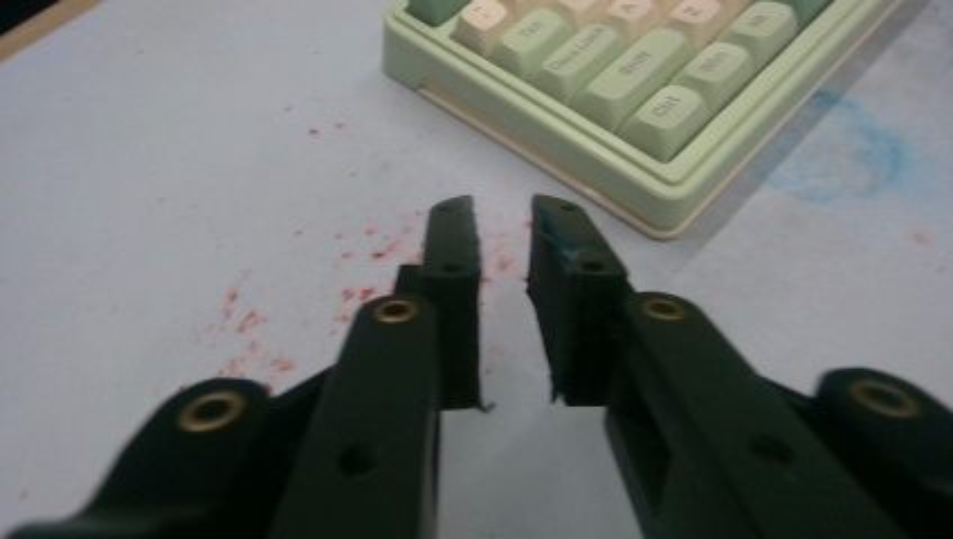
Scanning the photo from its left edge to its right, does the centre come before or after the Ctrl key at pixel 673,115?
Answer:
Before
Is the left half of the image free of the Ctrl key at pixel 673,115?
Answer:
Yes
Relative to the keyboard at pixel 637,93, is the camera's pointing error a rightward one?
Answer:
No
